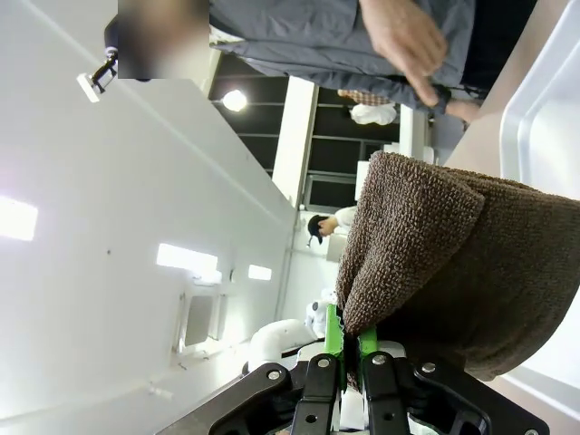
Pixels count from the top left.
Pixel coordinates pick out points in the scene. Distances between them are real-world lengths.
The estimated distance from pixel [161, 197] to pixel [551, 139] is 2.5 meters.
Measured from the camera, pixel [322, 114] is 5.6 meters away.
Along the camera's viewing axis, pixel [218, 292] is 3.4 meters out.
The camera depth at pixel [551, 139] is 0.3 meters.
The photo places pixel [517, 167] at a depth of 0.4 meters.
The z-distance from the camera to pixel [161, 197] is 2.4 meters.
